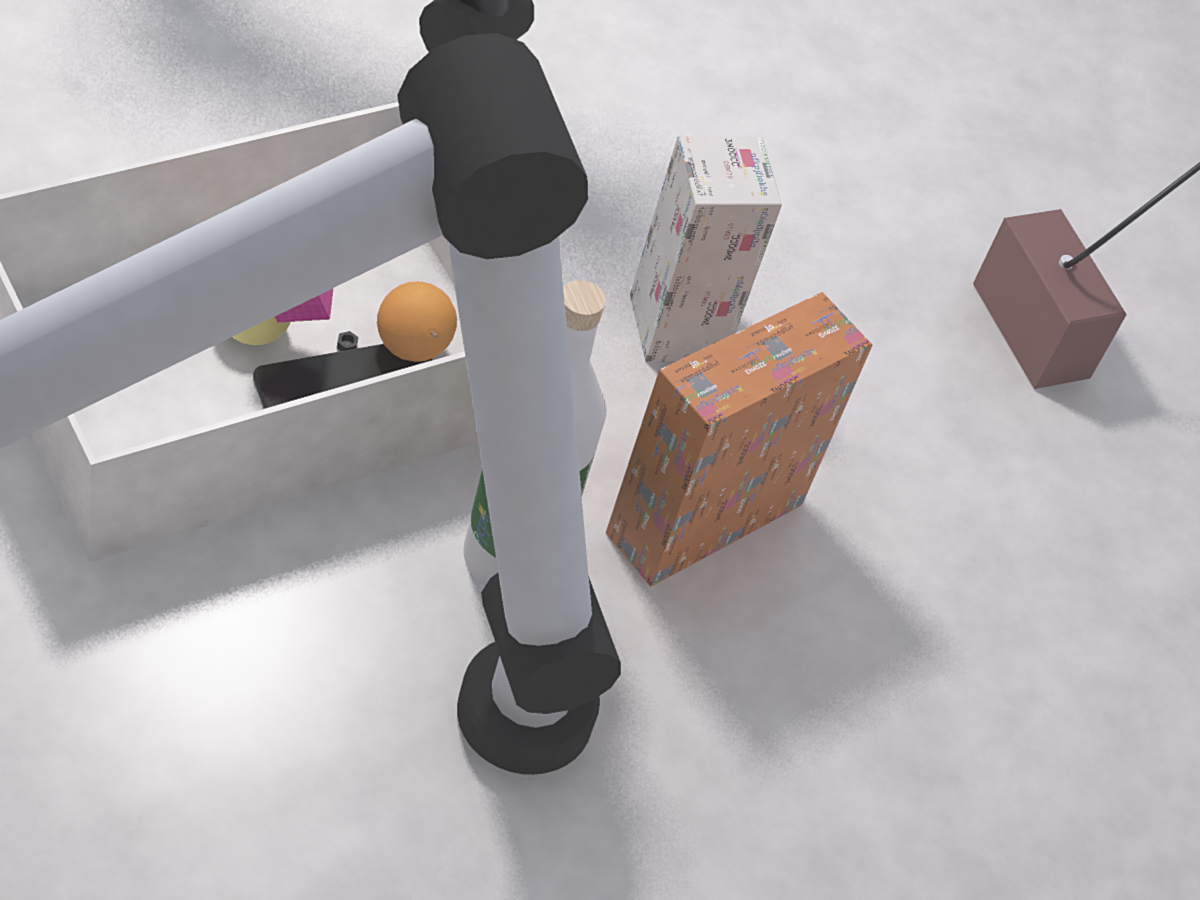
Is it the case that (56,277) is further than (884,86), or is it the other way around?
(884,86)

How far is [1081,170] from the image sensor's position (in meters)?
2.116

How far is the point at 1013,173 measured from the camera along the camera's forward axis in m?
2.095

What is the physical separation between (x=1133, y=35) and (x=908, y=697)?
86.5 cm

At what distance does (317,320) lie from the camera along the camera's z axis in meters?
1.825

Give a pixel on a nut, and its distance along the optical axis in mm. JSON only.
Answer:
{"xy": [349, 338], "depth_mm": 1815}

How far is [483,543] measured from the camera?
1.669 metres

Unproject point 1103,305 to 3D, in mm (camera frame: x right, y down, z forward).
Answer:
(422, -121, 1882)

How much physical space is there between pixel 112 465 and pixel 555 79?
0.670 m

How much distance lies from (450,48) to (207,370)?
2.325 feet

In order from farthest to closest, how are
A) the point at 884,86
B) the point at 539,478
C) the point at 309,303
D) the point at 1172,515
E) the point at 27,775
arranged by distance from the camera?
the point at 884,86 → the point at 1172,515 → the point at 309,303 → the point at 27,775 → the point at 539,478

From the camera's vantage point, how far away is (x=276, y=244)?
110.4cm

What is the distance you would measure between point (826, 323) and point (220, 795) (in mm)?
551

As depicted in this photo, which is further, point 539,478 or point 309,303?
point 309,303

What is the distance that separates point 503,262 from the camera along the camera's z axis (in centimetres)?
116.2

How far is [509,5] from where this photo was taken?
1.882 m

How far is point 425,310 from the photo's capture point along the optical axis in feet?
5.783

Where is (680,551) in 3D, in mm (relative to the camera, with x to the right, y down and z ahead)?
(61, 77, 1713)
